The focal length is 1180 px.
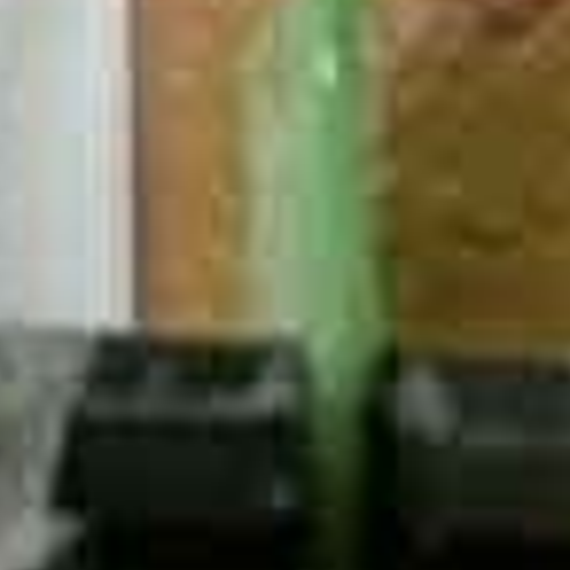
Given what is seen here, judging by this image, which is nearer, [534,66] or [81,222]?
[534,66]

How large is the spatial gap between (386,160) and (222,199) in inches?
1.04

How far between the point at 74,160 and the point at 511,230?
0.088 m

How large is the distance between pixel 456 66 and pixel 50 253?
0.305ft

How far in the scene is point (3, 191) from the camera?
192 mm

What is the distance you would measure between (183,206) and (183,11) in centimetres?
2.4

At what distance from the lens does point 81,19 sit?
17.8 cm

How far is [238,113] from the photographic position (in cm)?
14.2

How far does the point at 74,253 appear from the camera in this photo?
191mm

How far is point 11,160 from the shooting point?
0.190 metres

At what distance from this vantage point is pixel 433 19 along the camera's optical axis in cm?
12.1

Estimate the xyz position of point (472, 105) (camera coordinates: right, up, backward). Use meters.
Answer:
(0.019, 0.018, -0.120)

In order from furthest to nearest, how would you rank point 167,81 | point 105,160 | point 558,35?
1. point 105,160
2. point 167,81
3. point 558,35

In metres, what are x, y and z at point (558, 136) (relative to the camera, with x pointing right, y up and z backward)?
(0.026, 0.014, -0.115)

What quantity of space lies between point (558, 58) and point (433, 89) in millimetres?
14

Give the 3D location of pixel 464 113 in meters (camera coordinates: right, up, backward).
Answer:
(0.018, 0.018, -0.120)

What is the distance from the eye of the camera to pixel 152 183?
151 millimetres

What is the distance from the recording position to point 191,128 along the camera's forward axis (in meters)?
0.146

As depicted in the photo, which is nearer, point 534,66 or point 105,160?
point 534,66

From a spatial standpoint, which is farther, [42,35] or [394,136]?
[42,35]

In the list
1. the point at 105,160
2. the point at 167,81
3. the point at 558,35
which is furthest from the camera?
the point at 105,160

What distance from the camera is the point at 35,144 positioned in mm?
188
